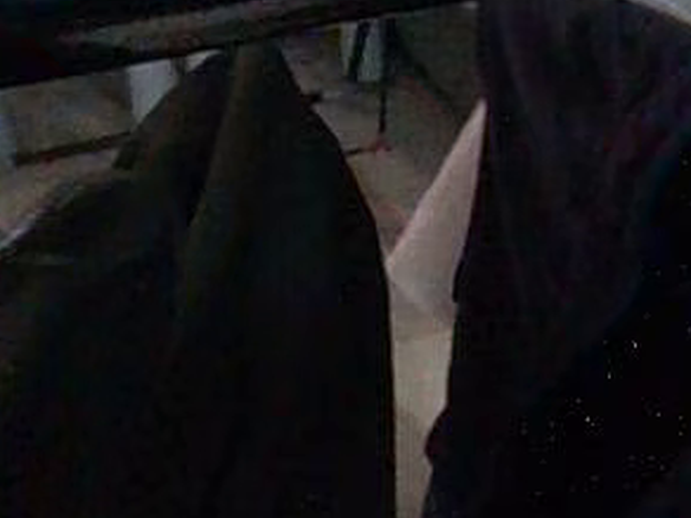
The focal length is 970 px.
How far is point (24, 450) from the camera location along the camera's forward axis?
6.9 cm

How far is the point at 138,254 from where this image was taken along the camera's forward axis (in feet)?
0.294

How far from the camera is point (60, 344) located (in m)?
0.074

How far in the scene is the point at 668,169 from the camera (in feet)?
0.675

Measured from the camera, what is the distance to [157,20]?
0.095 meters

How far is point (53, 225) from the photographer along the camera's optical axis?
0.087m

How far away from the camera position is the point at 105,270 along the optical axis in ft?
0.274

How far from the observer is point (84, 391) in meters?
0.077

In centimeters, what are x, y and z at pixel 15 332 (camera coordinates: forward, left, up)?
(7.2, 2.4, -0.5)

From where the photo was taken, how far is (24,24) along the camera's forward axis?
0.090 m
